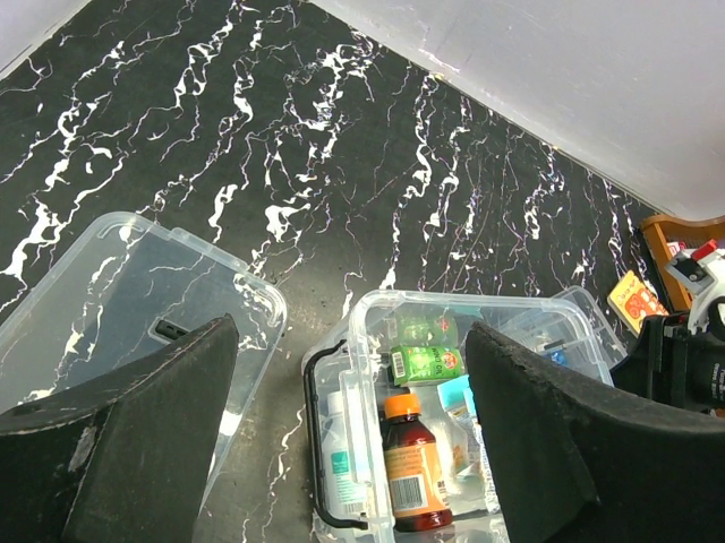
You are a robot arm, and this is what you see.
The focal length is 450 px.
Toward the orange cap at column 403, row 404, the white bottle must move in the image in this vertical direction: up.
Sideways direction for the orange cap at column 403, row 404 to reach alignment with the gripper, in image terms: left.
